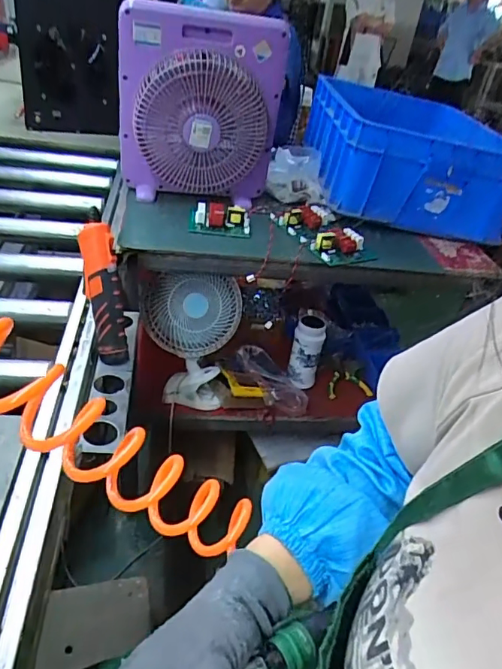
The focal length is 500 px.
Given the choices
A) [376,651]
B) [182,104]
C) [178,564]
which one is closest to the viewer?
[376,651]

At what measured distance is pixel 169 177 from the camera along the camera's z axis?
973mm

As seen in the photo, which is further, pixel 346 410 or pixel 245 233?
pixel 346 410

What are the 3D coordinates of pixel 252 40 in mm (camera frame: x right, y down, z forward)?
(3, -486, 832)

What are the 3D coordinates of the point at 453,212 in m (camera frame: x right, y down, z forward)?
(0.417, -0.251, 1.035)

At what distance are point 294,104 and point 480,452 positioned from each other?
2076 millimetres

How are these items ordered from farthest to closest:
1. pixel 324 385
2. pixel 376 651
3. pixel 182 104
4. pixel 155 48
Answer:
pixel 324 385, pixel 182 104, pixel 155 48, pixel 376 651

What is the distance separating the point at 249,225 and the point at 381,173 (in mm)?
292

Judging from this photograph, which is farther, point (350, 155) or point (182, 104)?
point (350, 155)

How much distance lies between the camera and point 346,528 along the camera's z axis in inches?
13.92

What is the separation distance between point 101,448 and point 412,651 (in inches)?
17.08

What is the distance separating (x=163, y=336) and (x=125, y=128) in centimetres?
39.8

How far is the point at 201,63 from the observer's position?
84.4 centimetres

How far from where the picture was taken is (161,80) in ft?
2.74

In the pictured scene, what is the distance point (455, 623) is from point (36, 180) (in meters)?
1.15

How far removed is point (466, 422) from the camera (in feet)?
0.82

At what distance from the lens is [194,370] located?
3.638 feet

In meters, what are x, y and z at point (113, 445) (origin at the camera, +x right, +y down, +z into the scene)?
(-0.159, 0.128, 0.582)

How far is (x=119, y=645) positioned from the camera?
3.090 ft

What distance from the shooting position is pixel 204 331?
103.4 centimetres

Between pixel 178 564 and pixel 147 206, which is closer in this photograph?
pixel 147 206

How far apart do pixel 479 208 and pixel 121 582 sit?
3.438 ft

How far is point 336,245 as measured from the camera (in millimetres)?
945
